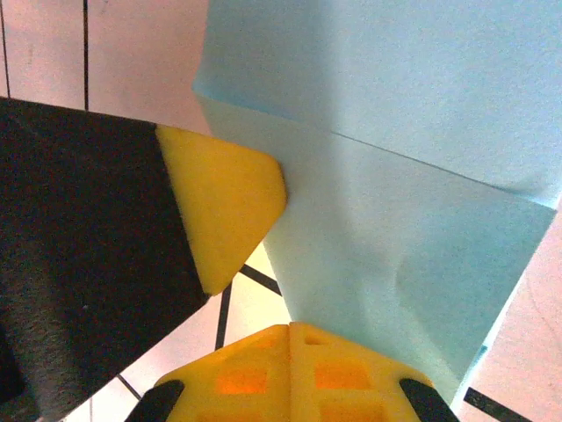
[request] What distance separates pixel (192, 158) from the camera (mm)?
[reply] Pixel (192, 158) appears at a camera distance of 67mm.
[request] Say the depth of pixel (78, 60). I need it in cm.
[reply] Measured from the camera, pixel (78, 60) is 15.6cm away.
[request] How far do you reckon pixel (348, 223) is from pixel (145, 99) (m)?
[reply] The estimated distance from pixel (145, 99) to pixel (348, 223) is 0.093m.
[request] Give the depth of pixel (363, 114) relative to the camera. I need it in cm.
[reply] Looking through the camera, pixel (363, 114) is about 8.1cm away.
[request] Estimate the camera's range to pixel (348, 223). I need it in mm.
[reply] The range from the camera to pixel (348, 223) is 88mm.
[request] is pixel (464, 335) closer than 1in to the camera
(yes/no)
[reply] No
